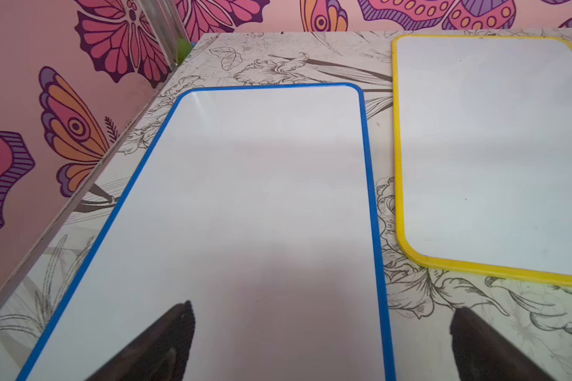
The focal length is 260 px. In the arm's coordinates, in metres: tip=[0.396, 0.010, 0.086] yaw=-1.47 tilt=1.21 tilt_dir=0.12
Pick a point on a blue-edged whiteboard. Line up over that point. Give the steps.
Blue-edged whiteboard: at (252, 205)
Where the gripper would land: (329, 358)
Offset right in the image ≈ -0.061 m
Offset up in the image ≈ 0.097 m
Image right, in the arm's axes = (cos(yaw), sin(yaw)) = (cos(-1.47), sin(-1.47)) = (0.101, -0.995)
Image up, in the arm's axes = (-sin(yaw), cos(yaw)) = (0.995, 0.101)
Move = offset right × image right + offset up × image up = -0.061 × (0.101, -0.995) + 0.097 × (0.995, 0.101) = (0.090, 0.070) m
Target = tip + move = (0.396, 0.010) + (0.090, 0.070) = (0.486, 0.080) m
Distance to move = √(0.090² + 0.070²) = 0.114 m
Lined up before the move (within 0.02 m)? 0.114 ≥ 0.02, so no
